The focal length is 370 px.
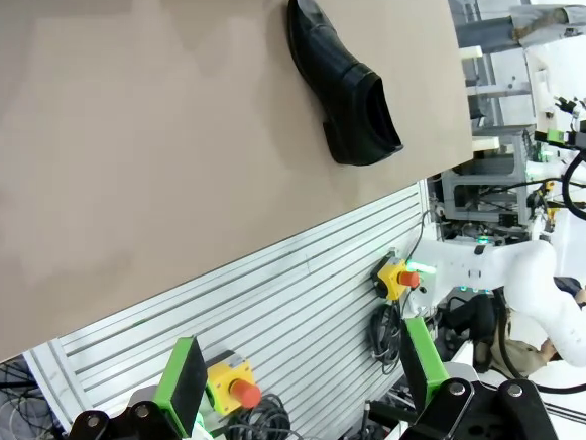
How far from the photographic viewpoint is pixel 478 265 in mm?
822

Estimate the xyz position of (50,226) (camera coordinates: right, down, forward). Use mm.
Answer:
(-227, 4, 293)

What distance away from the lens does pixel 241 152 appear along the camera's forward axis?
17.33 inches

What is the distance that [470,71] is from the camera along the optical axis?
318.5 cm

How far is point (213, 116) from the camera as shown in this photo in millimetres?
410

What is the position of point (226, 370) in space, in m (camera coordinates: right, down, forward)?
(-0.106, 0.238, 0.541)

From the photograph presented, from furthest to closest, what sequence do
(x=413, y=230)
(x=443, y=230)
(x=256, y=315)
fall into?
1. (x=443, y=230)
2. (x=413, y=230)
3. (x=256, y=315)

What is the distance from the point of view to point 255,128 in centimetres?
45.2

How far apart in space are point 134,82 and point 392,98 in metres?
0.490

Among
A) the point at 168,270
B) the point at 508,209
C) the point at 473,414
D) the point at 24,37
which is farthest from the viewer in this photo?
the point at 508,209

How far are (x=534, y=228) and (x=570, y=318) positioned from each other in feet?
6.585

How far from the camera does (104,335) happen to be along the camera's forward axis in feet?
1.498

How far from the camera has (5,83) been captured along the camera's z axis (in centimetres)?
24.7

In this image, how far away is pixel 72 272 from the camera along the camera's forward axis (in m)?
0.308

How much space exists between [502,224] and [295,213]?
253.7 centimetres

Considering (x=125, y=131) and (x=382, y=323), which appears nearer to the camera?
(x=125, y=131)

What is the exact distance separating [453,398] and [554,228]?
336.2 cm

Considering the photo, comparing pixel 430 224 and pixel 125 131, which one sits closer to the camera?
pixel 125 131

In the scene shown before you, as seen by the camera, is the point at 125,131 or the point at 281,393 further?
the point at 281,393

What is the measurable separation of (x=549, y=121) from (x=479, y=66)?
6.005ft

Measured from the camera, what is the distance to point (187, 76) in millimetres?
382

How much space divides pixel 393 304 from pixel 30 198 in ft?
2.770

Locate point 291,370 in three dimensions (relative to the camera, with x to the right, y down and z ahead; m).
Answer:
(-0.002, 0.310, 0.712)
